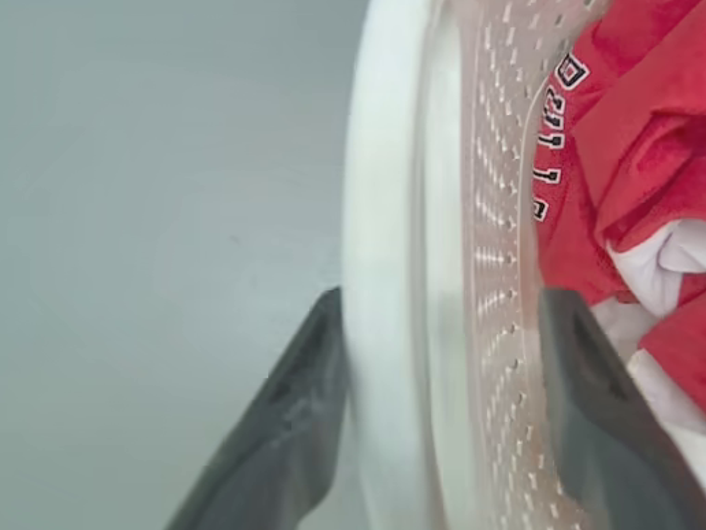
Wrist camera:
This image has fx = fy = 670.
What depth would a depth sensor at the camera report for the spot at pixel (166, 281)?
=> Around 10.6 inches
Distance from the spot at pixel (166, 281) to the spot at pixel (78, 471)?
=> Around 3.3 inches
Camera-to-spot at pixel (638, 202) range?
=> Around 7.2 inches
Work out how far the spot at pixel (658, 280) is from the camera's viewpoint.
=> Around 7.5 inches
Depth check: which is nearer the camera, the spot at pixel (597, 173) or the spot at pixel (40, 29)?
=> The spot at pixel (597, 173)
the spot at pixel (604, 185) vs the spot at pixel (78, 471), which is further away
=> The spot at pixel (78, 471)
